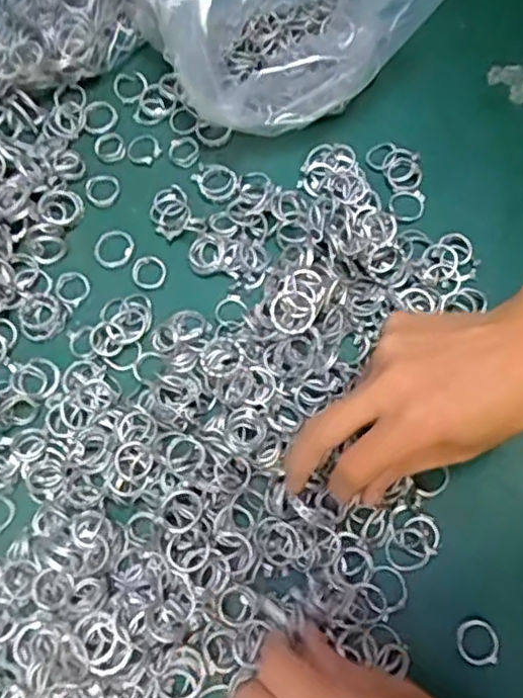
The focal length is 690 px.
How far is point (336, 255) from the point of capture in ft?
1.269

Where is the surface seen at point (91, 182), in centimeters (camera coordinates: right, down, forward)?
(-10.7, -10.5, 44.3)

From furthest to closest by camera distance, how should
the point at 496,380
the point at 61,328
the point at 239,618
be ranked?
the point at 61,328, the point at 239,618, the point at 496,380

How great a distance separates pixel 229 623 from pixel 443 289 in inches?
8.38

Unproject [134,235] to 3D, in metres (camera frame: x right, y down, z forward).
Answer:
(-0.078, -0.070, 0.427)

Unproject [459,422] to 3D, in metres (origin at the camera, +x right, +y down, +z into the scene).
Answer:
(0.083, 0.031, 0.285)

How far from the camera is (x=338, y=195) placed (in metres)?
0.415

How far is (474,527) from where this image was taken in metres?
0.351

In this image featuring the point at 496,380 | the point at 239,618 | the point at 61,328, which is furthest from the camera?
the point at 61,328

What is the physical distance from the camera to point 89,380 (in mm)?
392

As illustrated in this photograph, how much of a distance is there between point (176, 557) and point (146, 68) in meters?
0.314

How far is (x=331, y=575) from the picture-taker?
348 mm

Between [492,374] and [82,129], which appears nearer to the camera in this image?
[492,374]

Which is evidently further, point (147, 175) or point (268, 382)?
point (147, 175)

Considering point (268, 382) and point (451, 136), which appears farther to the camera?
point (451, 136)

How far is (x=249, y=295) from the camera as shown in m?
0.406

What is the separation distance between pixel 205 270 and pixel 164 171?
3.06 inches

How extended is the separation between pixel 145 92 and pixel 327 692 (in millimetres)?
371

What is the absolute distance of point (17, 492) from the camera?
0.385 meters

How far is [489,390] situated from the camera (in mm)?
282

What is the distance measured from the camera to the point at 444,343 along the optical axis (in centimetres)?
29.8

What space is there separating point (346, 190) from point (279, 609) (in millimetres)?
240

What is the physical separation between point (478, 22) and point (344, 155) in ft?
0.424
